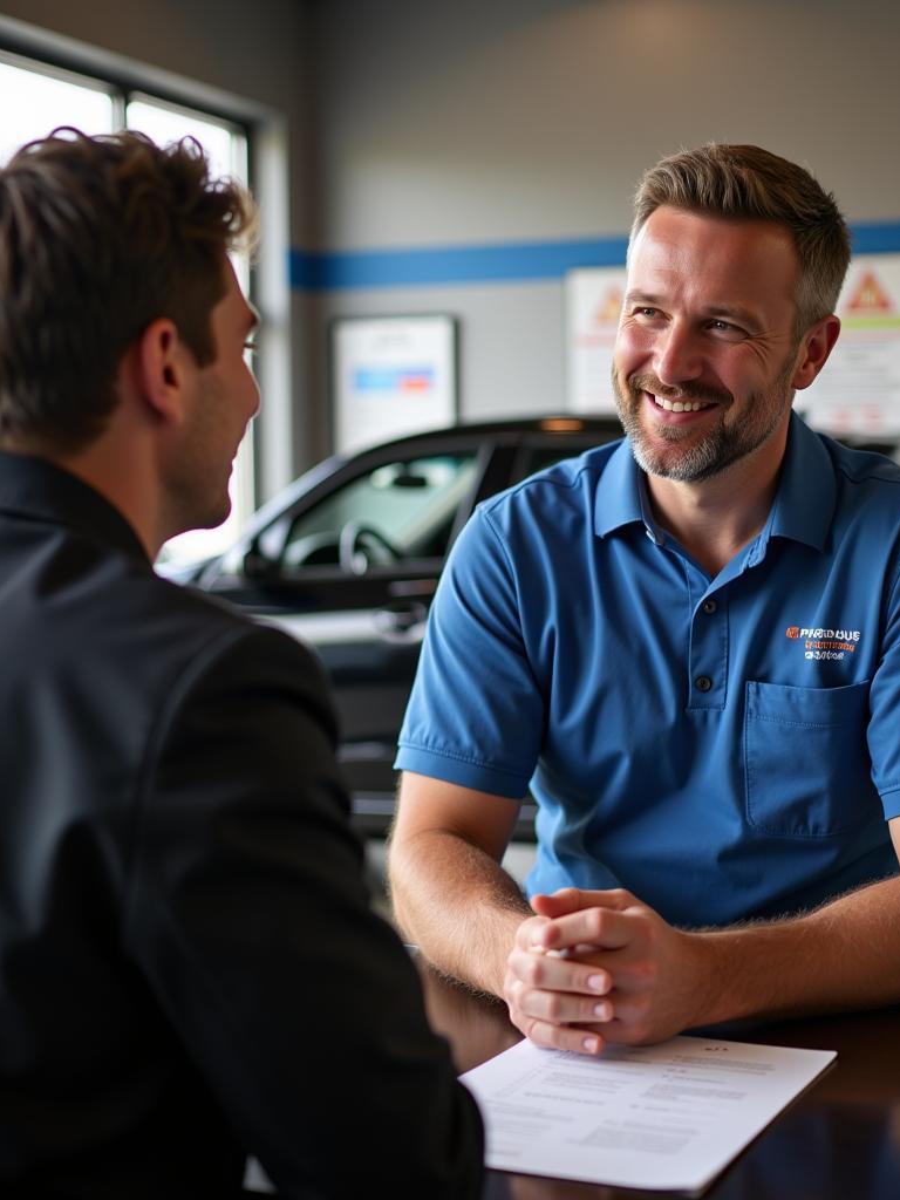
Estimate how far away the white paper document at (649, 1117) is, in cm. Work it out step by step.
Edge pixels: (461, 1079), (788, 1108)
Real size ≈ 24.2 cm
Size in pixels = √((788 - 461)² + (1108 - 1079)²) = 328 px
Focal length ≈ 1560 px
Depth = focal length × real size / size in pixels = 1560 × 24.2 / 328 = 115.1 cm
